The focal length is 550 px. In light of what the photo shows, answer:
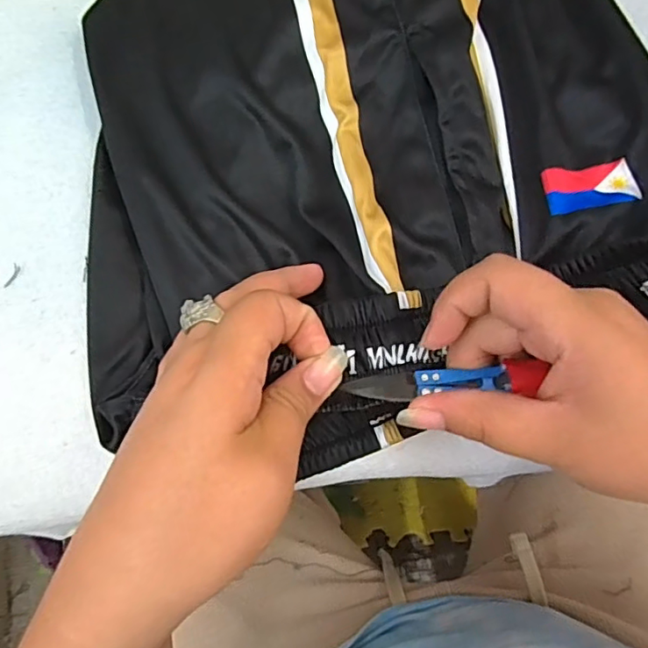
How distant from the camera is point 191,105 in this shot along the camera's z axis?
0.287m

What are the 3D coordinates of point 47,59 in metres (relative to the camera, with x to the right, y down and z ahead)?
(-0.171, -0.165, 0.333)

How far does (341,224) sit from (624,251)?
13.7 cm

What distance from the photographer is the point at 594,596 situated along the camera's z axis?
416 mm

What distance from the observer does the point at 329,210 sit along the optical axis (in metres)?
0.283

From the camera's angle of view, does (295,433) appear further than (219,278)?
No

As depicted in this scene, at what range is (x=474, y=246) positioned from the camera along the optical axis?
0.271 meters

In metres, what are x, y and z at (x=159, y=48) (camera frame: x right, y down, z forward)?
(-0.092, -0.154, 0.297)

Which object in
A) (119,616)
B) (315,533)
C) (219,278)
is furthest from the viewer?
(315,533)

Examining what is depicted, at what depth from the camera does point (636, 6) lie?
1.088 feet

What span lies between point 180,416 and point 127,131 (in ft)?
0.585

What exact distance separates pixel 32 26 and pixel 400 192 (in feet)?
0.871

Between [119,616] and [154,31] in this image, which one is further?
[154,31]

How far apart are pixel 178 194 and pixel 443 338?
0.154 meters

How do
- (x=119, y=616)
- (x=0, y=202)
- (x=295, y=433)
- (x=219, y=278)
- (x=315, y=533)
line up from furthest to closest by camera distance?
(x=315, y=533)
(x=0, y=202)
(x=219, y=278)
(x=295, y=433)
(x=119, y=616)

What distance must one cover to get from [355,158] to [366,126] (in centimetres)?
2.3

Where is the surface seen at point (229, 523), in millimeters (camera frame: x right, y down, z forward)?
(-30, 63, 181)

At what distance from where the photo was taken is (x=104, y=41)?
305mm

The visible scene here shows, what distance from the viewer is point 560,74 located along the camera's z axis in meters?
0.294

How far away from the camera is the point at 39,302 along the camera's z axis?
11.47 inches

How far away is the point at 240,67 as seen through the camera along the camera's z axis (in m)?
0.286

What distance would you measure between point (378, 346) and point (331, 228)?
0.071m
